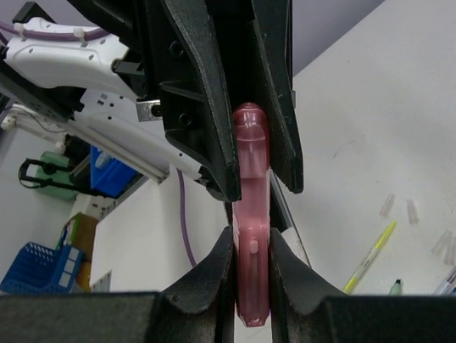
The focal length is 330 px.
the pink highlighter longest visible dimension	7.8 centimeters
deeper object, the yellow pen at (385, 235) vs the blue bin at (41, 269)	The blue bin
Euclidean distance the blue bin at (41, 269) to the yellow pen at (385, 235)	234.0 centimeters
